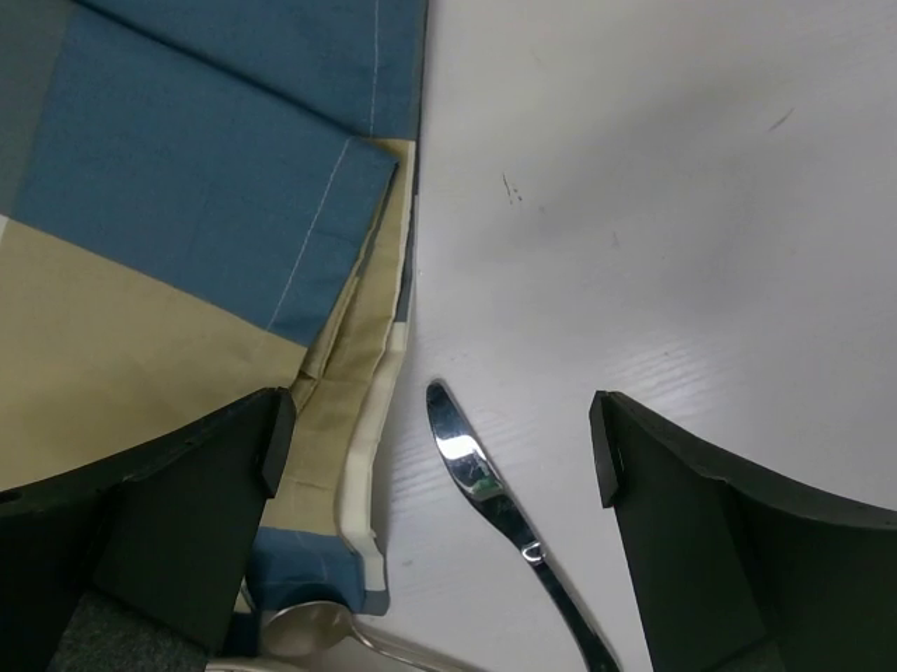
Are the gripper fingertips closer than 27 cm to the knife? True or false? True
